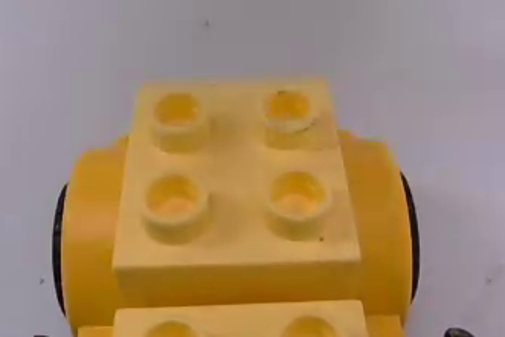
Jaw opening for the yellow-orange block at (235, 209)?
0.031 metres
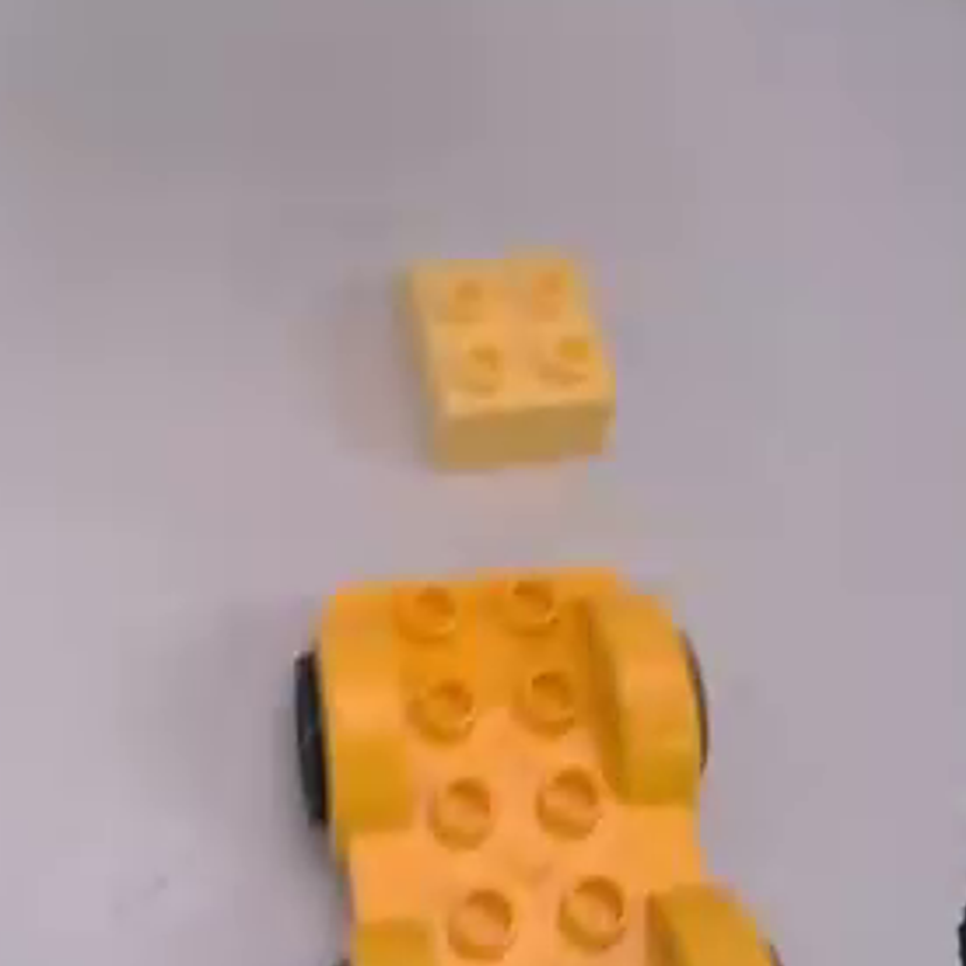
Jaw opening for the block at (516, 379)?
0.034 metres
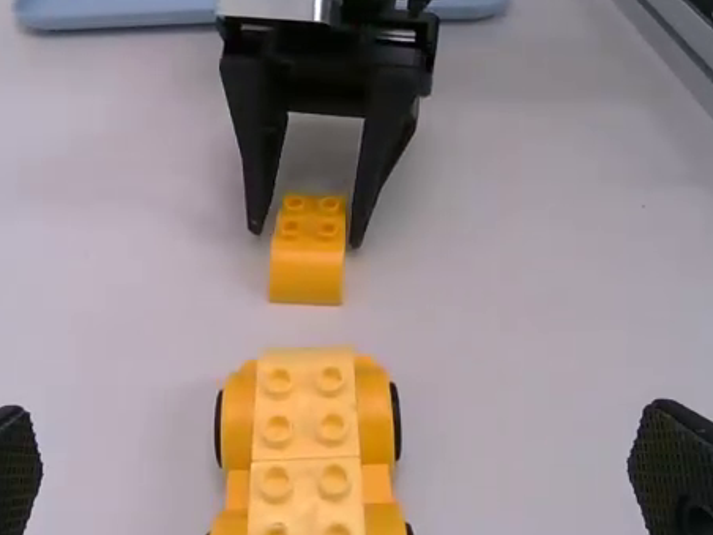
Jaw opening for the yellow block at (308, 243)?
0.031 metres
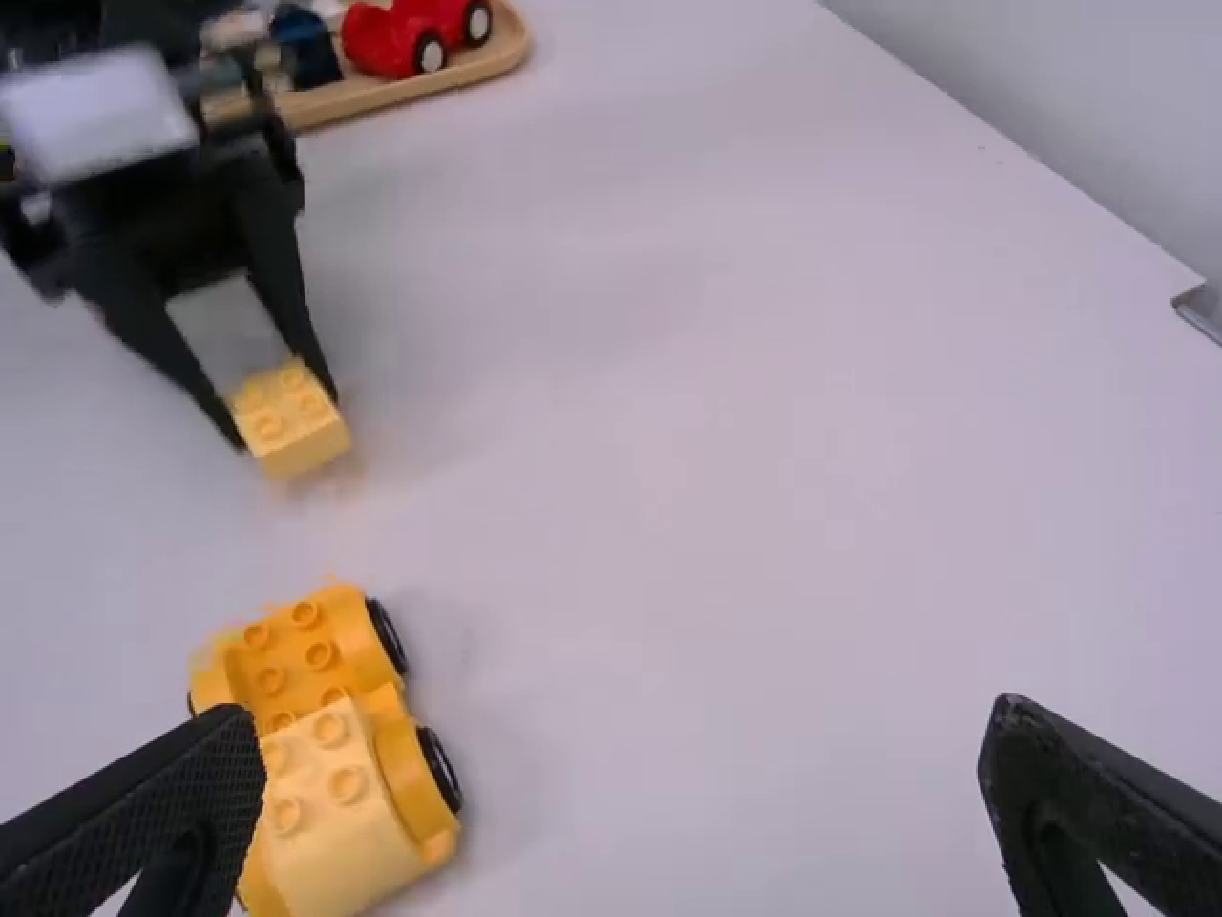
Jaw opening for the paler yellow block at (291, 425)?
0.031 metres
